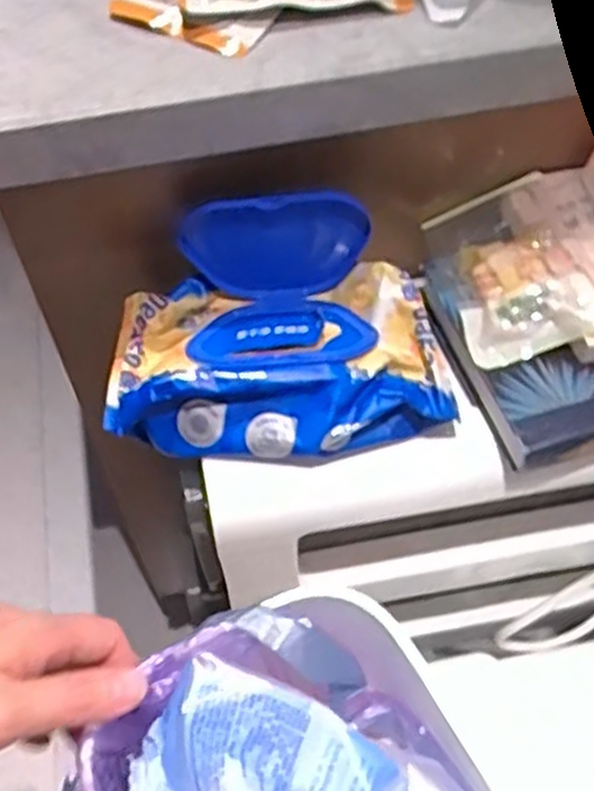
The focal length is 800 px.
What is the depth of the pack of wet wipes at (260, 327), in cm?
46.5
